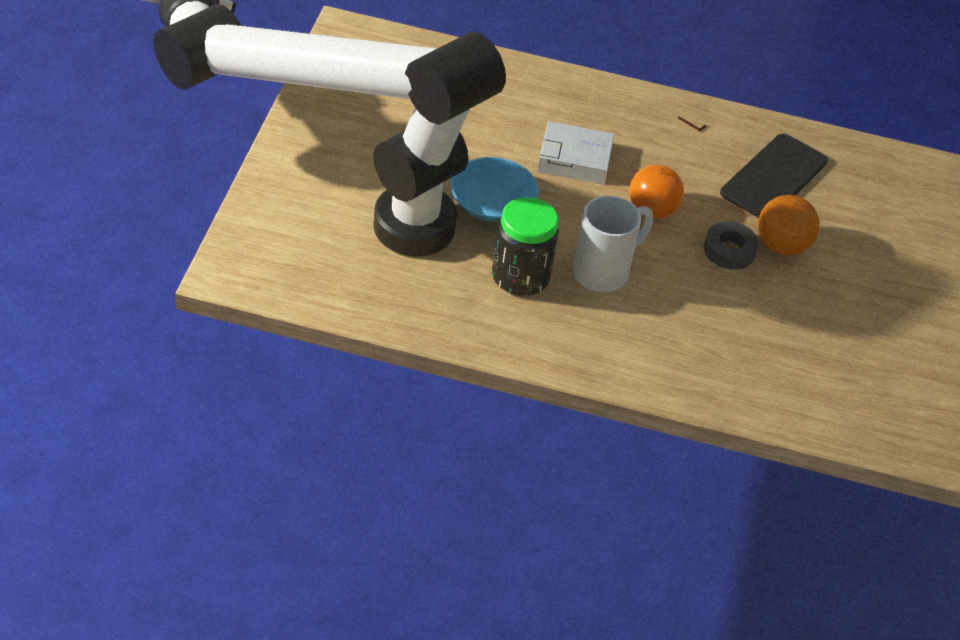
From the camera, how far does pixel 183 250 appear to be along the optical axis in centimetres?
317.1

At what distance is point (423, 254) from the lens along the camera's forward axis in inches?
83.98

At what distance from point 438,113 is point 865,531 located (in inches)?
51.37

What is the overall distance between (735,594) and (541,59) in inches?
36.51

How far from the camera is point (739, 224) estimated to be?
2203 mm

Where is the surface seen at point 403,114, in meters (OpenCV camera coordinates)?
(-0.100, -0.268, 2.311)

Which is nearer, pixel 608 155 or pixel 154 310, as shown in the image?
pixel 608 155

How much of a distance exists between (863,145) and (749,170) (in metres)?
0.18

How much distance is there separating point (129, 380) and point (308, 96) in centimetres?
83.6

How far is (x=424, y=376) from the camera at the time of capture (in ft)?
9.93

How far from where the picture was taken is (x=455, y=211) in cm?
215.0

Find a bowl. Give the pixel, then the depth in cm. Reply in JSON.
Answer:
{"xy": [492, 186], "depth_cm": 222.9}

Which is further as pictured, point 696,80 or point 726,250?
point 696,80

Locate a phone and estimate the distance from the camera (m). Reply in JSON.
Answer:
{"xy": [774, 174], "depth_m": 2.289}

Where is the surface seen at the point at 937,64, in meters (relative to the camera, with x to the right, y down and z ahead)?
(0.969, -0.541, 3.746)

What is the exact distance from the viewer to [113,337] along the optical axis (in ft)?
9.90

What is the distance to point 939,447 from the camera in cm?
201.5

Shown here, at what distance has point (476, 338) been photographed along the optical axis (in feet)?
6.75

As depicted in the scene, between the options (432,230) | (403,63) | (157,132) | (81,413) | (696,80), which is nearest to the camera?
(403,63)
